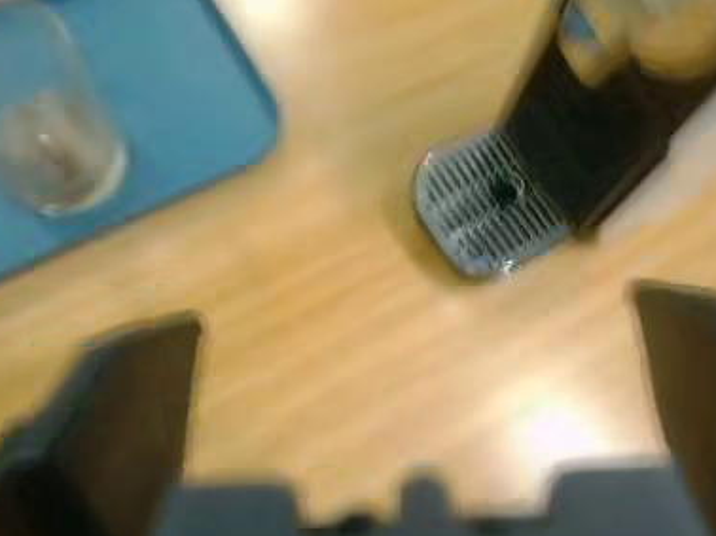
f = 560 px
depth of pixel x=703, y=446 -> 0.085 meters.
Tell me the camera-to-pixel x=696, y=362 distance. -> 0.091 meters.
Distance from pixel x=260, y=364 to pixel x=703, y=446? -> 0.250 meters.
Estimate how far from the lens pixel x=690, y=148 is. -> 0.234 meters.
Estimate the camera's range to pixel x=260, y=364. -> 0.308 meters.
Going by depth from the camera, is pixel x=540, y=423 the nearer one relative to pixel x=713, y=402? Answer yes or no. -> No.
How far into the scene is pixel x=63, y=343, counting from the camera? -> 0.307 meters.
